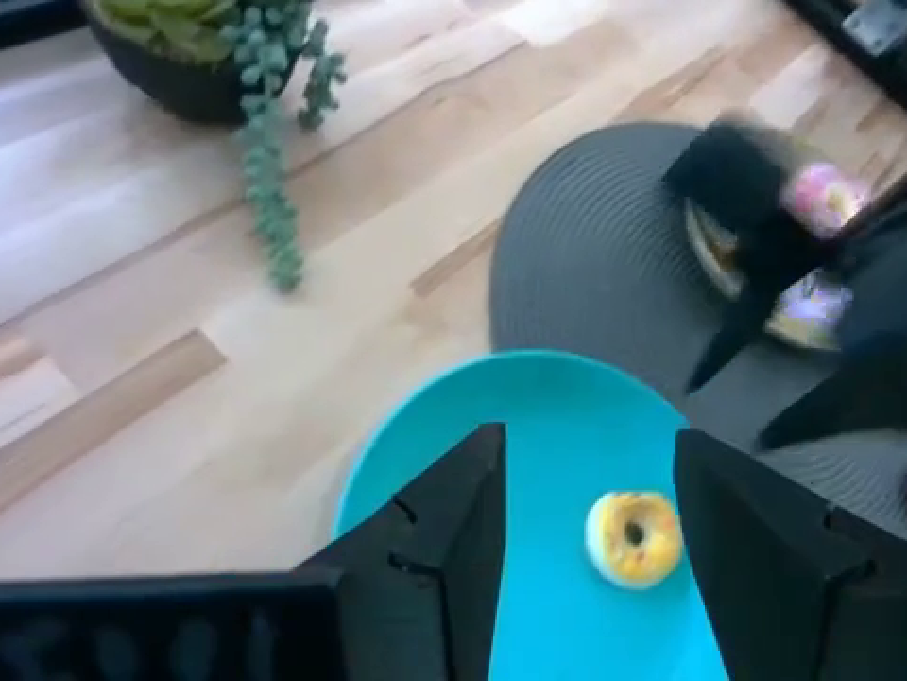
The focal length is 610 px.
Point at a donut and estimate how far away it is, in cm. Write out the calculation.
Position in the image: (633, 530)
Opposite edges: (633, 492), (633, 587)
Span in pixels = 587 - 492 = 95 px
True span ≈ 4.3 cm
Depth = focal length × true span / span in pixels = 610 × 4.3 / 95 = 27.6 cm
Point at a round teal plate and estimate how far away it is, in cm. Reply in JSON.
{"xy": [590, 424], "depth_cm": 32.6}
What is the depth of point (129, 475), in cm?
25.3
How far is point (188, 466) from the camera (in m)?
0.263
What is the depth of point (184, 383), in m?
0.276
